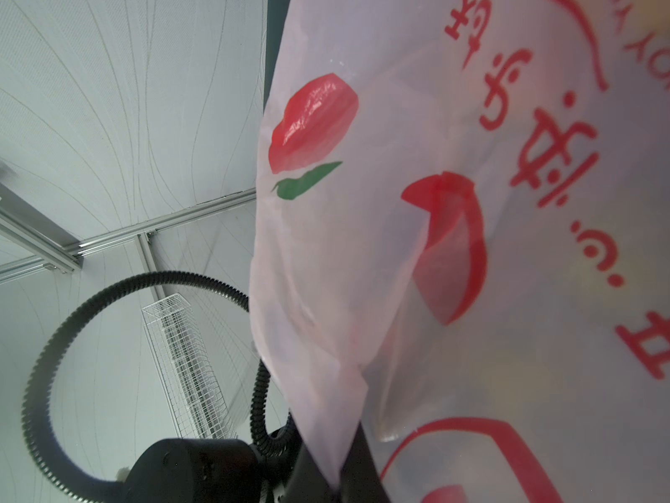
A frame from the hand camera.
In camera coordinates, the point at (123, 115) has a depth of five hundred thirty-seven millimetres.
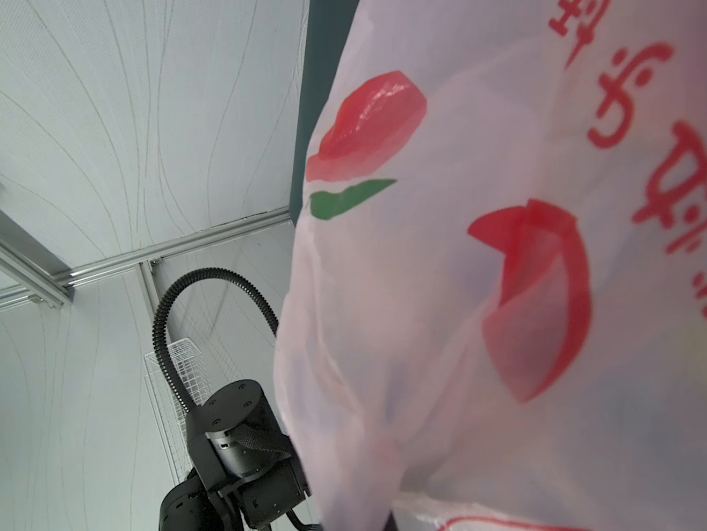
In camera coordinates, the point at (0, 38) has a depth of four hundred seventeen millimetres.
